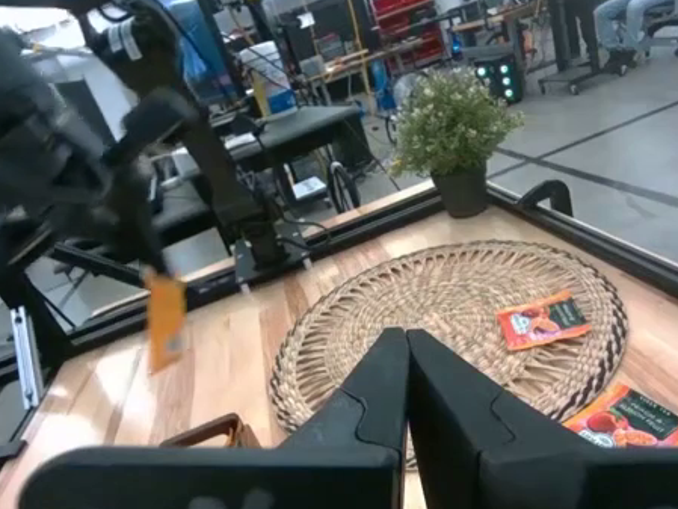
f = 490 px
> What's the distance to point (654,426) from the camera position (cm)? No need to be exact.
Roughly 34 centimeters.
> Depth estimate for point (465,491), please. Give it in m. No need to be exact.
Its depth is about 0.06 meters.
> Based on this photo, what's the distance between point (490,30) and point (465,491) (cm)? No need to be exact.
Around 525 centimeters.
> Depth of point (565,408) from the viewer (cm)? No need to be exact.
38 centimeters, roughly.
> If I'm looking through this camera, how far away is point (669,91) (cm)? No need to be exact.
Somewhere near 388 centimeters.
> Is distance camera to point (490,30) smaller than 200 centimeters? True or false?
False
